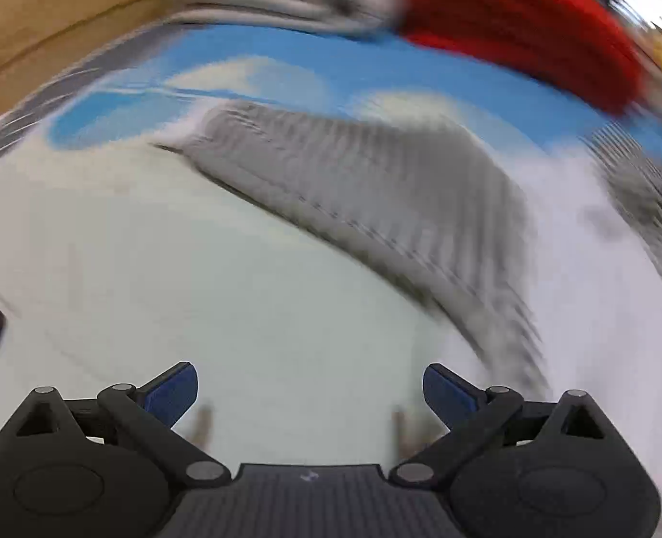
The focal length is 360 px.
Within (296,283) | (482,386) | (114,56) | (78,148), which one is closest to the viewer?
(482,386)

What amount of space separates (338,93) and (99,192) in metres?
0.306

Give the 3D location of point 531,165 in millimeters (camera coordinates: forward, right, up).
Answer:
(347, 226, 117)

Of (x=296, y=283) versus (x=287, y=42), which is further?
(x=287, y=42)

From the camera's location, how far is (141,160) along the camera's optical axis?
0.318 metres

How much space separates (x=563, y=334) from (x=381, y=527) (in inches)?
9.12

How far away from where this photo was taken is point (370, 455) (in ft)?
0.549

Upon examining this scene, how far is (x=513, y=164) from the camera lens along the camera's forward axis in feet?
1.129

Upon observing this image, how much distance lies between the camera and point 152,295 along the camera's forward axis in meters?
0.222

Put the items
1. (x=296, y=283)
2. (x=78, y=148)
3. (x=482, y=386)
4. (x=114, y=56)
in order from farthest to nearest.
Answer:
1. (x=114, y=56)
2. (x=78, y=148)
3. (x=296, y=283)
4. (x=482, y=386)

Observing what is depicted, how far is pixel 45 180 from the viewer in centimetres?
30.5

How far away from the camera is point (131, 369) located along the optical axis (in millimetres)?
188

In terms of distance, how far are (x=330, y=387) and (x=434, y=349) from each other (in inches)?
2.65

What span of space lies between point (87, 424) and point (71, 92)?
2.132 ft

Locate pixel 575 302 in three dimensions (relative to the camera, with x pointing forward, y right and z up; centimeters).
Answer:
(23.1, 19.0, -2.4)

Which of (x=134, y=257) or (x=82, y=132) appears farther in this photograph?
(x=82, y=132)

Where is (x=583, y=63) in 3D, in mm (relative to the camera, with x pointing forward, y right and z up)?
(542, 555, 449)

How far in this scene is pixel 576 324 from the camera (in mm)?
219

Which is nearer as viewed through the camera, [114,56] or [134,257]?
[134,257]

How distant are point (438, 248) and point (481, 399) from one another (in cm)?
16.8

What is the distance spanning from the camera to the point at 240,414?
178 mm

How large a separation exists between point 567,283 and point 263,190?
0.257 meters

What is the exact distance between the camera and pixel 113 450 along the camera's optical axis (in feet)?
0.184
